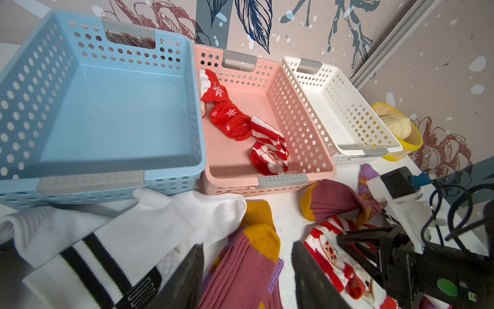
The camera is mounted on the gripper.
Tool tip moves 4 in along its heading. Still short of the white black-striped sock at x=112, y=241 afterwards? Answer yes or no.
no
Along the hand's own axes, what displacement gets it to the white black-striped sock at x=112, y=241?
left 5.7 in / down 3.1 in / forward 2.6 in
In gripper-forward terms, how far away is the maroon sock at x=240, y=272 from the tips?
2.5 in
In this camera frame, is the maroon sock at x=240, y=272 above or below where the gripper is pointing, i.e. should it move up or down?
down
